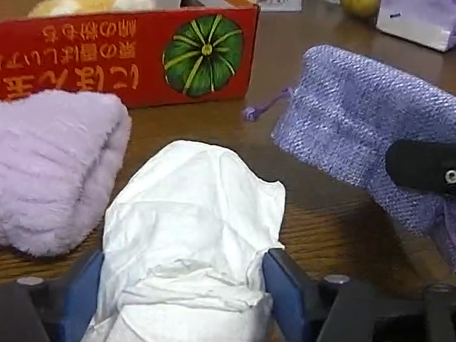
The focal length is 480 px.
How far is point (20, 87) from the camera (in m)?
0.289
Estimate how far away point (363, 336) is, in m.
0.076
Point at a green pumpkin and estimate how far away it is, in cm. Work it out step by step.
Position in the image: (203, 55)
Edge pixels: (180, 91), (227, 18)
Apparent span = √((227 - 180)² + (91 - 18)²) = 87 px
Real span ≈ 5.9 cm
Distance = focal length × real span / apparent span = 480 × 5.9 / 87 = 32.6 cm
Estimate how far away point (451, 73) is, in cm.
44.8
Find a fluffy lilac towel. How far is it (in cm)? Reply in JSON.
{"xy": [36, 173], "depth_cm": 17.4}
